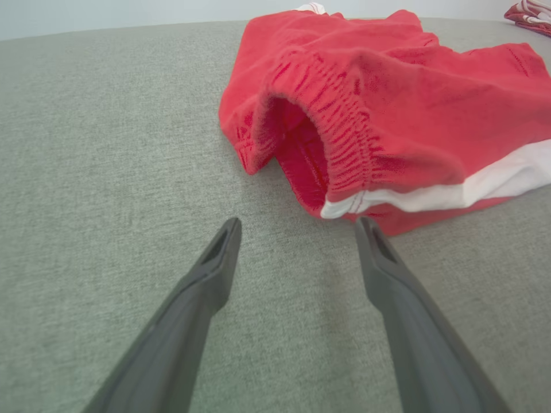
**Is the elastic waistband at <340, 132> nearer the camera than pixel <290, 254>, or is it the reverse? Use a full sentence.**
Of the elastic waistband at <340, 132> and pixel <290, 254>, the camera is closer to the elastic waistband at <340, 132>.

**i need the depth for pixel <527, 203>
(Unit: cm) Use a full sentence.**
Looking through the camera, pixel <527, 203> is about 15.5 centimeters away.

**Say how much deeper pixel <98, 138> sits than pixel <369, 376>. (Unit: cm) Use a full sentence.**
Pixel <98, 138> sits deeper in the scene than pixel <369, 376>, by 7.4 centimeters.

